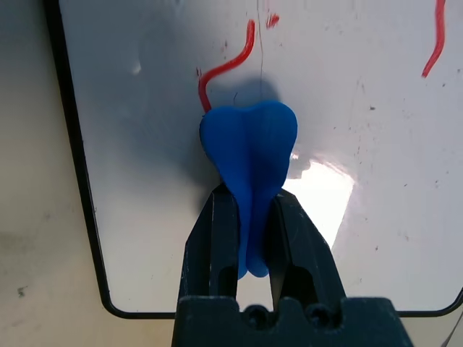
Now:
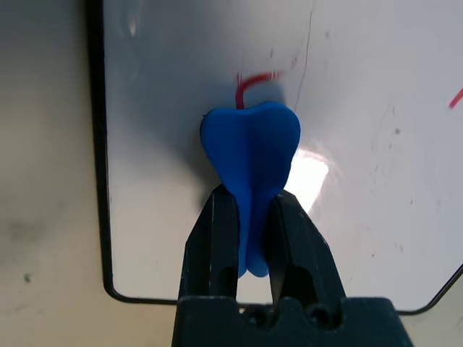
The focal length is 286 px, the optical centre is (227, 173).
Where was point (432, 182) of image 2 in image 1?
[424, 159]
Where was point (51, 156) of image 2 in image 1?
[33, 169]
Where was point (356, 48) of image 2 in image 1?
[309, 29]
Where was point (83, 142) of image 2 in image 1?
[62, 152]
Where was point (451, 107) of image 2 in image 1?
[424, 76]
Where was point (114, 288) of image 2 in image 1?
[112, 304]
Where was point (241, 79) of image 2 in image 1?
[201, 74]
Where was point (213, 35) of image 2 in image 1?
[167, 36]
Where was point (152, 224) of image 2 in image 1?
[139, 231]
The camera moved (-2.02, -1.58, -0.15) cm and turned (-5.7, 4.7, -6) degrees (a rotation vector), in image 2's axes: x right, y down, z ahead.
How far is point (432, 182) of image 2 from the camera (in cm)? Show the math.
In image 1: (424, 159)
Lens distortion: small
With the camera's turn undone = (424, 159) rotated by (5.7, -4.7, 6) degrees = (394, 150)
Parallax in x = 394 − 432 = -38 px
Pixels from centre = 394 − 227 = 167 px
Depth = (focal length × move right − pixels from centre × move ahead) / parallax = (286 × (-2.02) − 167 × (-0.15)) / (-38) = (-577.72 − (-25.05)) / (-38) = -552.67 / (-38) = 14.5 cm
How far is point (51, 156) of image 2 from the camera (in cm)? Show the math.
In image 1: (33, 169)
Lens distortion: small
With the camera's turn undone = (33, 169) rotated by (5.7, -4.7, 6) degrees = (-2, 116)
Parallax in x = -2 − 51 = -53 px
Pixels from centre = -2 − 227 = -229 px
Depth = (focal length × move right − pixels from centre × move ahead) / parallax = (286 × (-2.02) − (-229) × (-0.15)) / (-53) = (-577.72 − 34.35) / (-53) = -612.07 / (-53) = 11.5 cm
